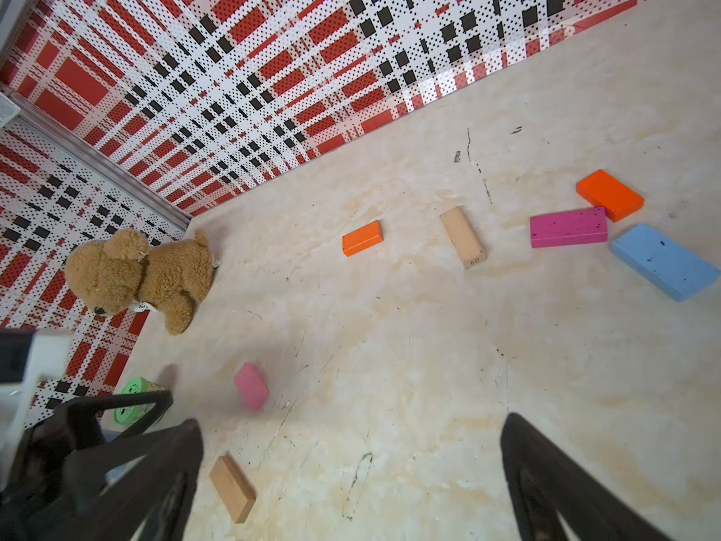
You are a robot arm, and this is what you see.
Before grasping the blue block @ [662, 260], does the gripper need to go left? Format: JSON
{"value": false}

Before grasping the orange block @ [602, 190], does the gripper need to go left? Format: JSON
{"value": false}

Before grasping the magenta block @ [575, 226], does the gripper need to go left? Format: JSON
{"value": false}

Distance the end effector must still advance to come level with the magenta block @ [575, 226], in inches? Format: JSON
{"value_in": 8.4}

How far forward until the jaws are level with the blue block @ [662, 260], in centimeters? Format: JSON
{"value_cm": 15.7}

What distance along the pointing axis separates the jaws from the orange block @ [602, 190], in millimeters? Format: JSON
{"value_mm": 233}

